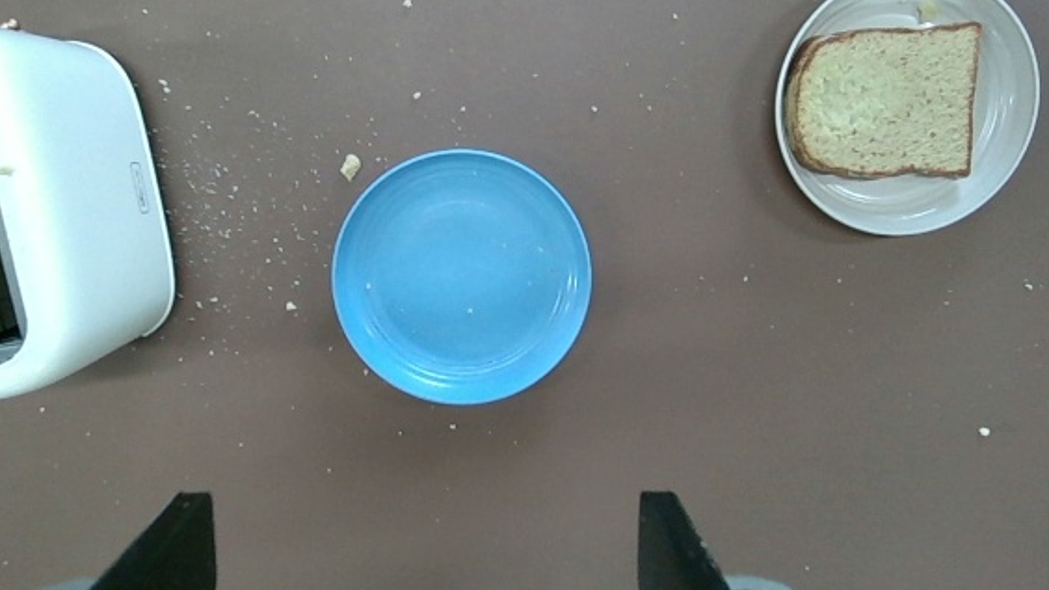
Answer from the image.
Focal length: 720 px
Input: Which of the two, the slice at pixel (880, 97) or the blue plate at pixel (462, 272), is physically smaller?
Output: The slice
Input: Determine whether the toaster at pixel (12, 129) is down or up from the blue plate at pixel (462, 272) in the image.
Output: Up
Input: On screen, is the blue plate at pixel (462, 272) positioned down or up compared with the slice at pixel (880, 97)?
Output: Down
Input: hey, in this photo is the slice at pixel (880, 97) on the left or right side of the toaster at pixel (12, 129)?
Output: Right
Input: Answer right or left: where is the slice at pixel (880, 97) relative to the blue plate at pixel (462, 272) in the photo?
Output: Right
